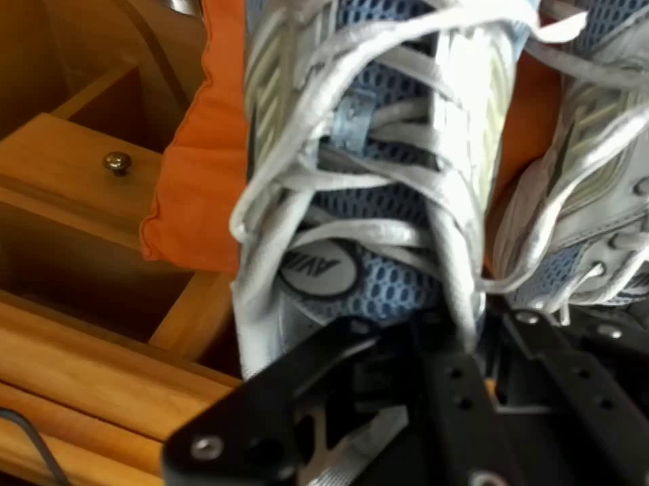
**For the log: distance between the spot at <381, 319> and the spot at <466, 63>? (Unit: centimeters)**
6.7cm

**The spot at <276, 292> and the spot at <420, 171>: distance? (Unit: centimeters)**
5.3cm

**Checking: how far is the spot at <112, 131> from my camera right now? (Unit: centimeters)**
56.3cm

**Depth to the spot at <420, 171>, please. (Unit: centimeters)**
11.8cm

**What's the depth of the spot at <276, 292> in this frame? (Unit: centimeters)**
14.0cm

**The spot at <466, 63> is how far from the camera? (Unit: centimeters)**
11.8cm

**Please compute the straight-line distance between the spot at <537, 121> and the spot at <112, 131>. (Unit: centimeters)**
49.1cm

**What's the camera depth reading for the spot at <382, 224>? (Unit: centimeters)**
12.2cm

